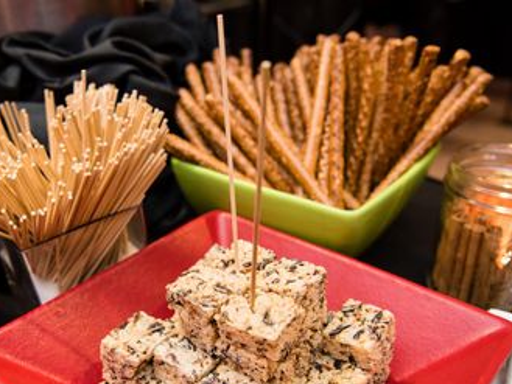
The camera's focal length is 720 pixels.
The span of the pretzel stick near <336, 126> from edge to edge is 0.014 metres.
In the real scene, the glass jar near <497, 221> and the green square bowl near <305, 209> are separated by 0.123 metres, point to point.
The glass jar near <497, 221> sits 0.466 metres from the camera.
